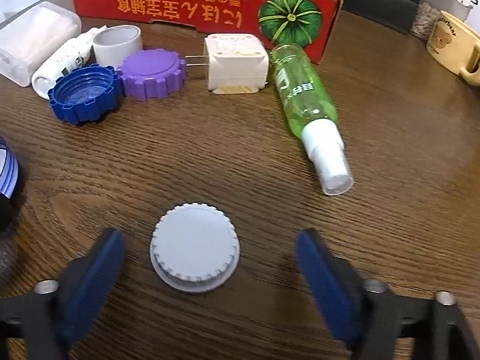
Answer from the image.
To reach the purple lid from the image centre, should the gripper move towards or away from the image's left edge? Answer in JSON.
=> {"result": "towards"}
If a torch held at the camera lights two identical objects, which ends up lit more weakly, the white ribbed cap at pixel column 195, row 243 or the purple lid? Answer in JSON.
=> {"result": "the purple lid"}
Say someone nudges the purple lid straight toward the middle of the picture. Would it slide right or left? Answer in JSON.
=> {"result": "right"}
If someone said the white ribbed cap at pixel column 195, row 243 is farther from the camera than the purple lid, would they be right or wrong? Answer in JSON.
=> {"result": "wrong"}
